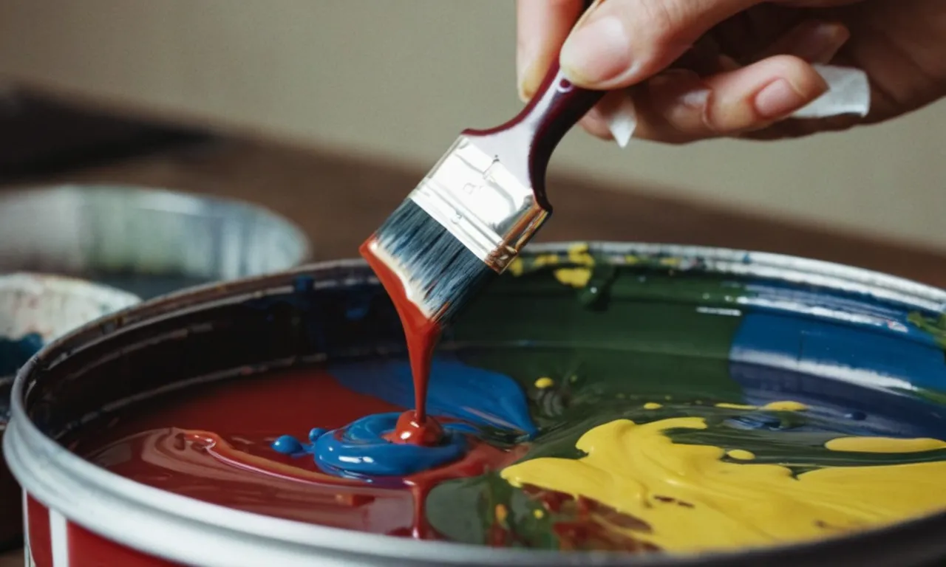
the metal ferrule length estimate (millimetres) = 38
